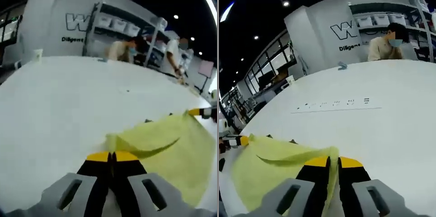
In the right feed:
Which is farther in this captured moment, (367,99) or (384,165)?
(367,99)

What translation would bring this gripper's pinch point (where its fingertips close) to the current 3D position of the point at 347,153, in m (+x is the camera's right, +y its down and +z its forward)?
(0.017, 0.011, 0.014)

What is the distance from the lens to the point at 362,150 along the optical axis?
0.440 feet

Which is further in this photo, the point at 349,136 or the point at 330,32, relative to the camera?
the point at 330,32

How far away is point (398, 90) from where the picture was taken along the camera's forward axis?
0.23 meters

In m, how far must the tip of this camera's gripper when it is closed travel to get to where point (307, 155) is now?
0.06

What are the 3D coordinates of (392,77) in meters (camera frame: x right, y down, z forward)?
(0.255, -0.124, 0.299)

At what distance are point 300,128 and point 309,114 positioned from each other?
0.186 ft

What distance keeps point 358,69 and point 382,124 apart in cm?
44.6

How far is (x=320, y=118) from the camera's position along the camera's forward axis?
0.803 feet

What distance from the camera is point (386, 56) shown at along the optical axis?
0.75m

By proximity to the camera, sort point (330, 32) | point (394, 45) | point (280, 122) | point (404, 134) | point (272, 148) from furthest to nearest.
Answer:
point (330, 32) → point (394, 45) → point (280, 122) → point (272, 148) → point (404, 134)

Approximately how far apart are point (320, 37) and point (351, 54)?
35.60 inches

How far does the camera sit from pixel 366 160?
11.7 centimetres

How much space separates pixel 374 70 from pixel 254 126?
0.70m

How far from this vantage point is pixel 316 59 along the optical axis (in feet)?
7.02

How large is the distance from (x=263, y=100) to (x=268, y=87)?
0.43m

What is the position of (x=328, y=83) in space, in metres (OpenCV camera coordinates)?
(0.003, -0.124, 0.463)

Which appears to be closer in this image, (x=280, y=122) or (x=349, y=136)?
(x=349, y=136)

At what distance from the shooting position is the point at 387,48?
70.2 cm

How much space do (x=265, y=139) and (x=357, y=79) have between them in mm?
409

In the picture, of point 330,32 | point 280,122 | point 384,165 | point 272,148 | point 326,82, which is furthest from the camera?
point 330,32

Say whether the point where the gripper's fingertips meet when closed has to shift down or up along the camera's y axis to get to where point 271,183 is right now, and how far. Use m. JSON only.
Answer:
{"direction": "down", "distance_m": 0.072}

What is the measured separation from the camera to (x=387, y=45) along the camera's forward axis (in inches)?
26.90

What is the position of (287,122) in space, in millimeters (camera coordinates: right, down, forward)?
(-129, 45, 288)

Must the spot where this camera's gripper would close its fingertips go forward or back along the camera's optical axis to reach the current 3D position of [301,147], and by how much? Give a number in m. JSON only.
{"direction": "forward", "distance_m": 0.043}

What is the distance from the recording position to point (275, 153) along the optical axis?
17.0cm
